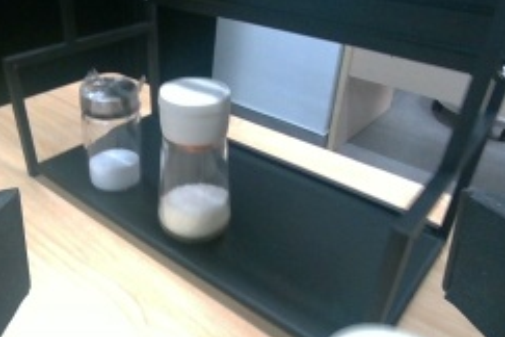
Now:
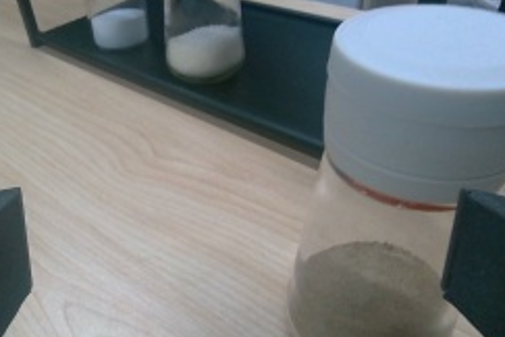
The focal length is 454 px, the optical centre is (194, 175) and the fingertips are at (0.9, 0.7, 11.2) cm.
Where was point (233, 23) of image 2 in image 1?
[222, 195]
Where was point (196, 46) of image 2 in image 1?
[188, 213]
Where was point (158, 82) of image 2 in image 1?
[150, 238]
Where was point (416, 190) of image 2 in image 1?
out of view
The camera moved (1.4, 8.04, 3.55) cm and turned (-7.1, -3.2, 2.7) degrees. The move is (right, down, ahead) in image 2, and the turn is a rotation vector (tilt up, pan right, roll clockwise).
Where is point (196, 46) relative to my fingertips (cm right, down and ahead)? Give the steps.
Same point in image 1: (188, 213)
Lens distortion: small
Without the rotation = (188, 213) rotated by (7.1, 3.2, -2.7) degrees = (214, 156)
Parallax in y = 156 − 46 = 110 px
Pixels from centre = 156 − 175 = -19 px
Depth = (focal length × move down − pixels from centre × move ahead) ÷ parallax = (454 × 8.04 − (-19) × 3.55) ÷ 110 = (3650.16 − (-67.45)) ÷ 110 = 3717.61 ÷ 110 = 33.8 cm
Right of the camera = (x − centre x) × depth ÷ focal length = (196 − 194) × 33.8 ÷ 454 = 0.1 cm
Down from the camera = (y − centre y) × depth ÷ focal length = (46 − 175) × 33.8 ÷ 454 = -9.6 cm
From the fingertips = (right, down, depth) − fingertips = (0.1, -9.6, 33.8) − (0.9, 0.7, 11.2) = (-0.8, -10.3, 22.6) cm
Between the fingers? no
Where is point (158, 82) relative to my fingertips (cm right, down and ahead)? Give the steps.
Same point in image 1: (150, 238)
Lens distortion: small
Without the rotation = (150, 238) rotated by (7.1, 3.2, -2.7) degrees = (177, 183)
Parallax in y = 183 − 82 = 101 px
Pixels from centre = 183 − 175 = 8 px
Depth = (focal length × move down − pixels from centre × move ahead) ÷ parallax = (454 × 8.04 − 8 × 3.55) ÷ 101 = (3650.16 − 28.4) ÷ 101 = 3621.76 ÷ 101 = 35.9 cm
Right of the camera = (x − centre x) × depth ÷ focal length = (158 − 194) × 35.9 ÷ 454 = -2.8 cm
Down from the camera = (y − centre y) × depth ÷ focal length = (82 − 175) × 35.9 ÷ 454 = -7.4 cm
From the fingertips = (right, down, depth) − fingertips = (-2.8, -7.4, 35.9) − (0.9, 0.7, 11.2) = (-3.7, -8.1, 24.7) cm
Between the fingers? no
